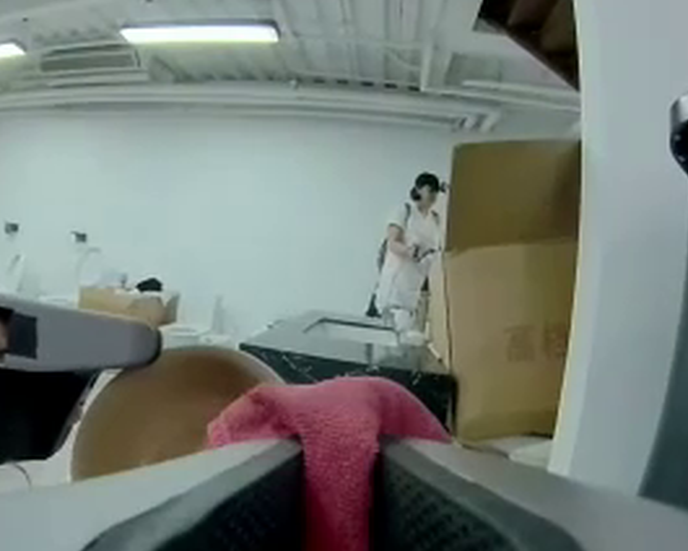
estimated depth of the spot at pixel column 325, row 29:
109.6 in.
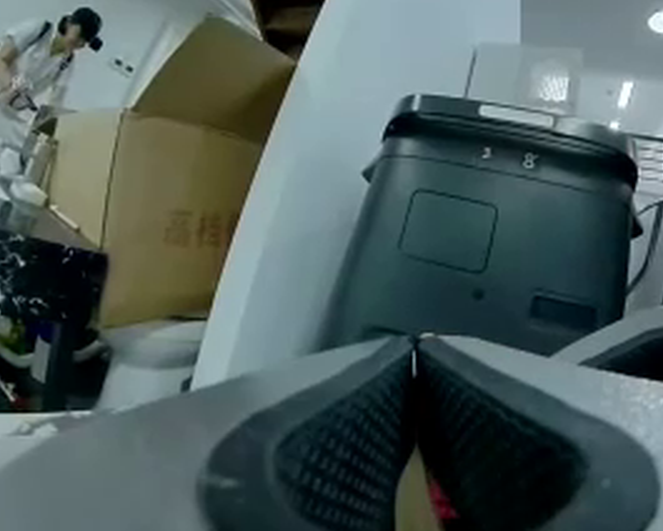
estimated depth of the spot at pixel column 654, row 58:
107.2 in.
